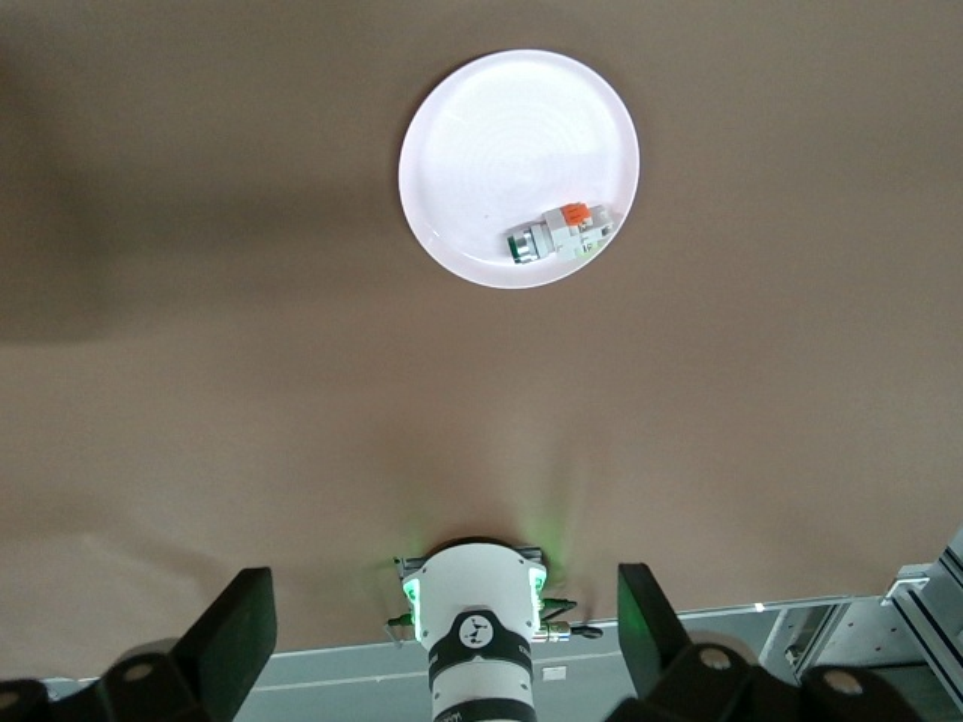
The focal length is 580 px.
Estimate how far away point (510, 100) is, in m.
0.423
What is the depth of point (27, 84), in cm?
40.0
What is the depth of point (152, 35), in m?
0.387
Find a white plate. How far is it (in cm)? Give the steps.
Location: (522, 134)
Edge pixels: (432, 256), (605, 82)
Size in pixels = sqrt((605 - 432)^2 + (256 - 82)^2) = 245 px
True size ≈ 18.5 cm
Depth = focal length * true size / size in pixels = 580 * 18.5 / 245 = 43.8 cm
